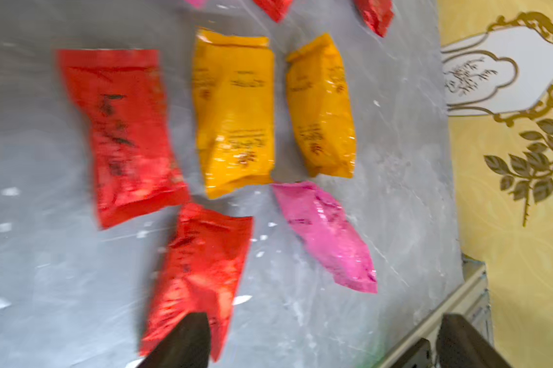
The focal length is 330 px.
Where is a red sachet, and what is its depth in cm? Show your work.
Location: (196, 269)
Endpoints: (157, 276), (236, 296)
Size in pixels = sqrt((236 - 157)^2 + (296 - 276)^2) = 81 px
Physical size: about 5.4 cm
Depth = focal length * physical size / size in pixels = 330 * 5.4 / 81 = 22.0 cm
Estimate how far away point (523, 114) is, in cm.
51.5
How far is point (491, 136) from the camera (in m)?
0.553
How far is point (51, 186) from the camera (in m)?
0.194
